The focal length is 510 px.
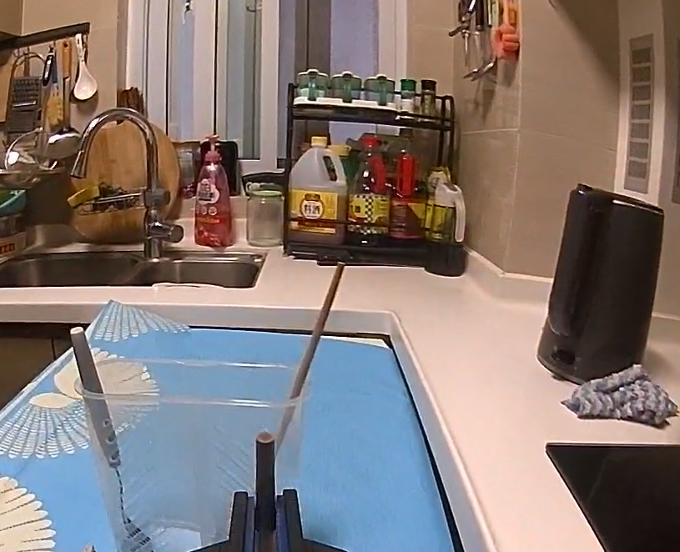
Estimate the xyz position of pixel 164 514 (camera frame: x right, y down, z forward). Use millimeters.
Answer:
(-123, 168, 319)

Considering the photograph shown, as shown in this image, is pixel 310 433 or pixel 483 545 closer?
pixel 483 545

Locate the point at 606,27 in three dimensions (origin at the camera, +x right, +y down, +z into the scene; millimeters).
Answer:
(523, -504, 810)

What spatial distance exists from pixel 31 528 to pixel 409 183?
106.3cm

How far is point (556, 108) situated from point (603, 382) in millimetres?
525

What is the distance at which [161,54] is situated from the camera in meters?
1.338

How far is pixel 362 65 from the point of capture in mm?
1362

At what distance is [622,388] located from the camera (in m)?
0.550

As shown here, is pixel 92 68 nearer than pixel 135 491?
No

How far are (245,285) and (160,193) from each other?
311mm

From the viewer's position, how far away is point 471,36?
107.1 cm

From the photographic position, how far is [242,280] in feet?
3.784

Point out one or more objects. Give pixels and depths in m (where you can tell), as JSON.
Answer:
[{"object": "clear plastic cup", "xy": [194, 458]}, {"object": "matt blue cloth", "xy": [345, 389], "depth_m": 0.642}]

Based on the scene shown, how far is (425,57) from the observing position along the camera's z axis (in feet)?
4.188

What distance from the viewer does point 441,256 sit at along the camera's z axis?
1.120 metres

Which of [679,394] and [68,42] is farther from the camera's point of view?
[68,42]

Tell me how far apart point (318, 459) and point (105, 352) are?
36.6cm

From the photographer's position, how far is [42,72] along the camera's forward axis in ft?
3.908
